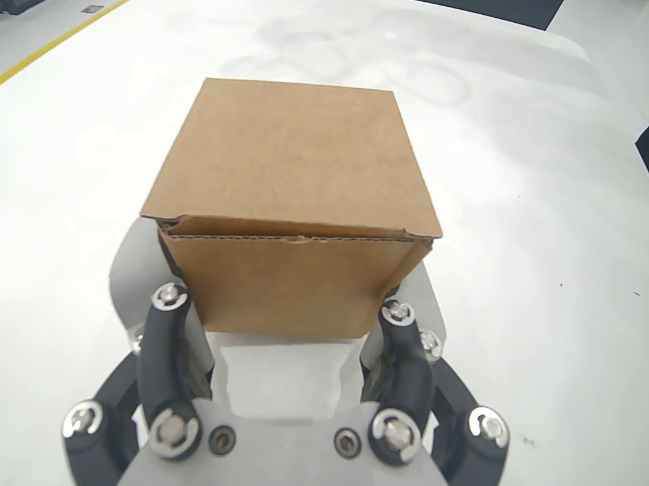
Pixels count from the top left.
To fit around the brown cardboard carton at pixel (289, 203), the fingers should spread 8.1 centimeters.
